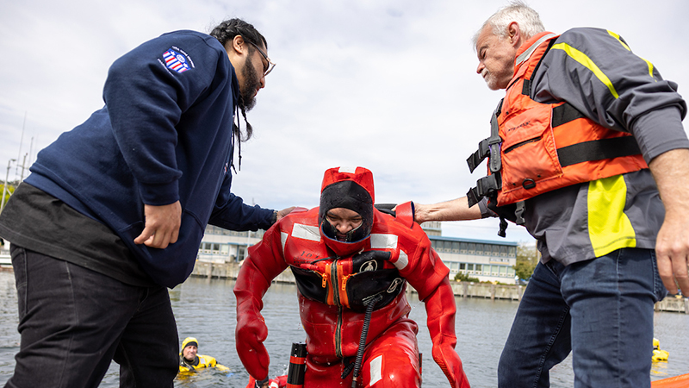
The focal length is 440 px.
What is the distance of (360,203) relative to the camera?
3.24m

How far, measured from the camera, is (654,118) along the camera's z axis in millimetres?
1686

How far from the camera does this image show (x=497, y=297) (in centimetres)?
4956

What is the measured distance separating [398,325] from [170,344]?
1.85m

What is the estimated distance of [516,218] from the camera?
2.34 meters

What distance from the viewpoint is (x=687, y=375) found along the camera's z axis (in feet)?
13.4

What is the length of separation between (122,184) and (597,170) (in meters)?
2.09

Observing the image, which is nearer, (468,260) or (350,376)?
(350,376)

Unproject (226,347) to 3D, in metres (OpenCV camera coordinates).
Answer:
(-3.48, 4.49, 12.80)

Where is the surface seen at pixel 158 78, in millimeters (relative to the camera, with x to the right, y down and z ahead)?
(-765, -475, 1788)

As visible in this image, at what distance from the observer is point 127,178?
6.26ft

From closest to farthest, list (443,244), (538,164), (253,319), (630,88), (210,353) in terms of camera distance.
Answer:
(630,88) → (538,164) → (253,319) → (210,353) → (443,244)

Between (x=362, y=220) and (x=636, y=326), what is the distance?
186 cm

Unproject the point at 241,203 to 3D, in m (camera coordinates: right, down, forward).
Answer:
(-0.91, 0.08, 3.84)

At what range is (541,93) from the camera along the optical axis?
7.30 ft

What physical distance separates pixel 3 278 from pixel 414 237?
111 feet

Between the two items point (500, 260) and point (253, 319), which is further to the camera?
point (500, 260)

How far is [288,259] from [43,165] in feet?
6.56

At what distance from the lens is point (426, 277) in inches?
137

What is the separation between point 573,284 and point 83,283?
6.93ft

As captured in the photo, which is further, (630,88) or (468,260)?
(468,260)

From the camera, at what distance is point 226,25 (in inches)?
115

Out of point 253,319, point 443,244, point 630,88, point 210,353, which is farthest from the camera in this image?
point 443,244
